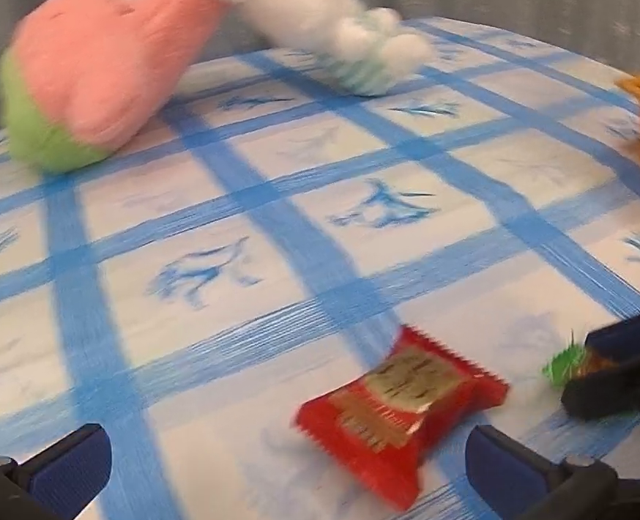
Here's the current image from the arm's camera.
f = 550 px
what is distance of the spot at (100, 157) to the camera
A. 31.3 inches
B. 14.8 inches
B.
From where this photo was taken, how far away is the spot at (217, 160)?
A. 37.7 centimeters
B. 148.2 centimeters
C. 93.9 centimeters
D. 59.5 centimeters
A.
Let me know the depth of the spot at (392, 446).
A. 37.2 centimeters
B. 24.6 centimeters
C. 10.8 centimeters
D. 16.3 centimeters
D.
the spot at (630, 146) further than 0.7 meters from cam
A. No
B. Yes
A.
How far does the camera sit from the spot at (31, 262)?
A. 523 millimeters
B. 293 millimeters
B.
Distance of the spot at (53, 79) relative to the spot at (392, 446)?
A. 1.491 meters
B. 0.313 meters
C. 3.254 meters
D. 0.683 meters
B.
